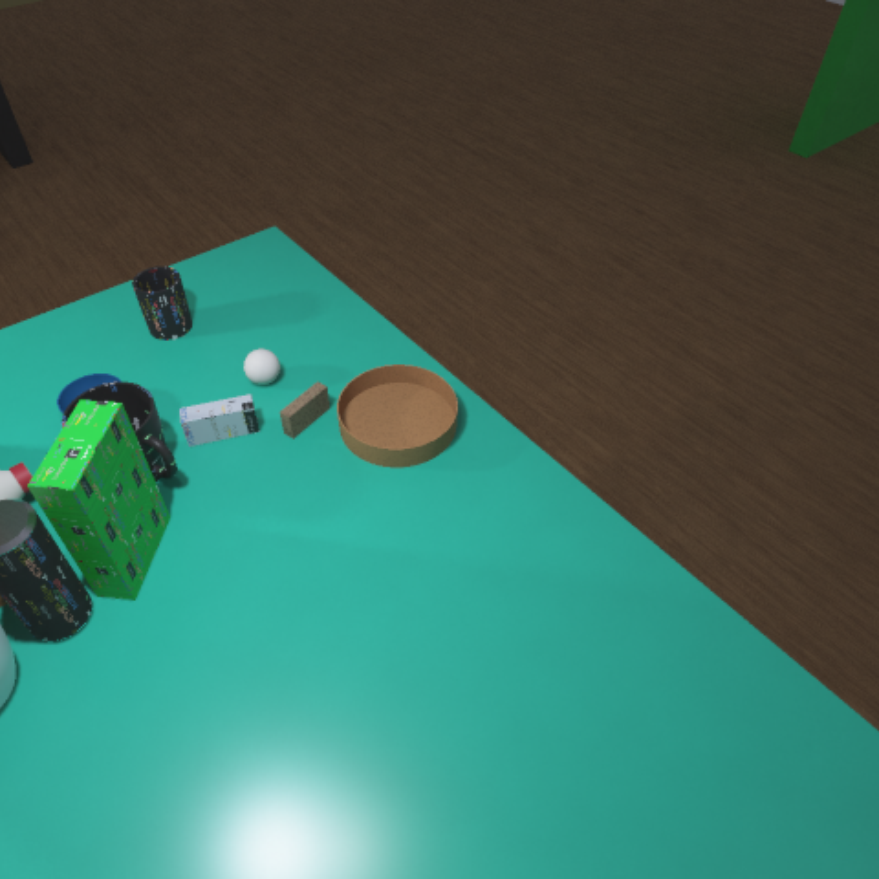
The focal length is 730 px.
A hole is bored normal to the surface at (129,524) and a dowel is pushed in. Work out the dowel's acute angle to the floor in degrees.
0
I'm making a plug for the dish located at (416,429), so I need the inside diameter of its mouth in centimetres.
12.4
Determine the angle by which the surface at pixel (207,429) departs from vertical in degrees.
0
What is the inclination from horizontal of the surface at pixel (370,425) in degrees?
0
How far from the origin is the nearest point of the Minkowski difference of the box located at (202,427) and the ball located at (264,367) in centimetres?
4.2
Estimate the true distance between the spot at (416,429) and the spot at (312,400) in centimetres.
11.5
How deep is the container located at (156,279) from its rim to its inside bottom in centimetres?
6.3
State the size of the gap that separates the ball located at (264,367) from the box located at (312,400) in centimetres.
5.8
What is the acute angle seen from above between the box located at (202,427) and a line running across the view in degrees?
18
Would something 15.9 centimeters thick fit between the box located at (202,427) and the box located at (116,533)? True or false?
False.
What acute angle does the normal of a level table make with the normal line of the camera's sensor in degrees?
43
